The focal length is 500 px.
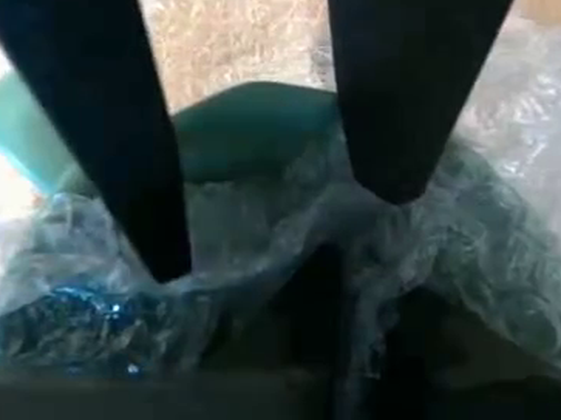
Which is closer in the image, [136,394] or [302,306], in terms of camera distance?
[136,394]

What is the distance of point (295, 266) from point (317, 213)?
0.010 metres

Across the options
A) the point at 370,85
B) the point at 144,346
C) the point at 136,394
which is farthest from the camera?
the point at 144,346

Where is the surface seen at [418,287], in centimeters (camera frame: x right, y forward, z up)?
(2.3, 8.4, -1.3)

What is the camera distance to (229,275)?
0.095 meters

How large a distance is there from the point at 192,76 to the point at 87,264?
0.090m

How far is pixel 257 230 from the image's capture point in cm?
9.6

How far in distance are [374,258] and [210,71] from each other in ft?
0.329

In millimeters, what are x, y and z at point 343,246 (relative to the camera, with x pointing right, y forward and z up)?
(12, 95, -7)

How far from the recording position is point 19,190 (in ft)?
0.508

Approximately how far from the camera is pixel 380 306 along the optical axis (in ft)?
0.263

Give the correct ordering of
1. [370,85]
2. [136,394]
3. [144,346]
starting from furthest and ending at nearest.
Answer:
[144,346] → [370,85] → [136,394]

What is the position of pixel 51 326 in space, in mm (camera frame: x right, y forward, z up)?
(-41, 93, -21)

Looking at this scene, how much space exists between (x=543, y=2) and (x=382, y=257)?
0.491 feet

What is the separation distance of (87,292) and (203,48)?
0.333 feet

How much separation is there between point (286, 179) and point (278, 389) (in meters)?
0.064

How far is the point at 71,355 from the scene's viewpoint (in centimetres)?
9.3

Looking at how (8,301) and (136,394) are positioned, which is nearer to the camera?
(136,394)

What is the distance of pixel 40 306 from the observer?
3.67 inches

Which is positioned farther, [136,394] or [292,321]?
[292,321]

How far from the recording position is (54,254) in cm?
9.3

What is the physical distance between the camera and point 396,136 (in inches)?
2.58

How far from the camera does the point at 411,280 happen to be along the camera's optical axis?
0.287 feet
